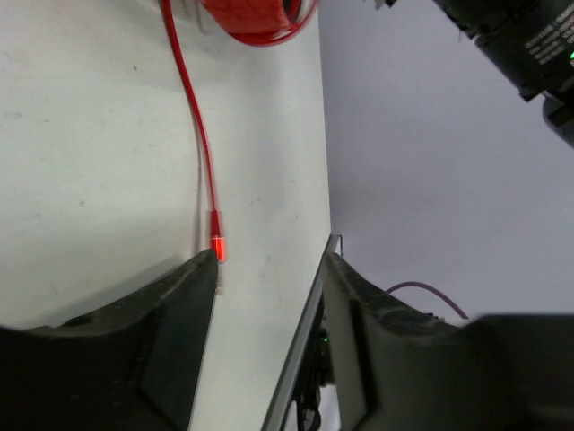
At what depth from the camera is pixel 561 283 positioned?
61.4 centimetres

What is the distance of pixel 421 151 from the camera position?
0.594m

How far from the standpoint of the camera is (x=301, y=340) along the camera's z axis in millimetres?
362

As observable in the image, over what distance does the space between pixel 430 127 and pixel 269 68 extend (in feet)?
1.305

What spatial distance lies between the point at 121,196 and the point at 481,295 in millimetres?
706

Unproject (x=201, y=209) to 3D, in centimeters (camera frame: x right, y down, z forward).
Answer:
(-3.8, -0.5, 17.1)

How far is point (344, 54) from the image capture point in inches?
22.33

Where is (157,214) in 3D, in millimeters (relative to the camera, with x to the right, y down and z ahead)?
(-48, -2, 137)

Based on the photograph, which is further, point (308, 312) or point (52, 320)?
point (308, 312)

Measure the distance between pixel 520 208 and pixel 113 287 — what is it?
0.662 metres

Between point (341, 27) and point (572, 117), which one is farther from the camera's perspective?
point (341, 27)

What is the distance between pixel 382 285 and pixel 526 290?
25.2 cm

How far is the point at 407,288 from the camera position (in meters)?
0.687

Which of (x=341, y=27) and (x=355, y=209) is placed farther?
(x=355, y=209)

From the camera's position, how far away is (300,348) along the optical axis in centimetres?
35.1

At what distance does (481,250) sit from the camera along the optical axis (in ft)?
2.058

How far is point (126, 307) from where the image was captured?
0.284 ft
